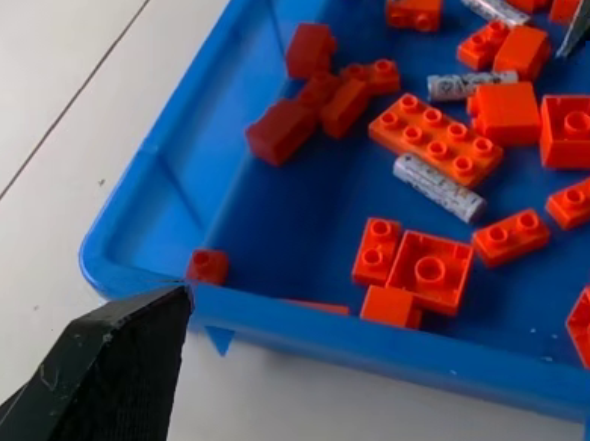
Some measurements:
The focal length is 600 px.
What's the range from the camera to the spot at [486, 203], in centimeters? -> 24.9
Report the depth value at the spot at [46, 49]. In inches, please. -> 14.3
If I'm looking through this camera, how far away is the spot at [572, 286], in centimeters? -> 23.0
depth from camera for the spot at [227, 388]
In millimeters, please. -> 226
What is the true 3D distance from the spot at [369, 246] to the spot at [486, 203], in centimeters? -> 5.4
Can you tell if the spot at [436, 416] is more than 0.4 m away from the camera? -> no
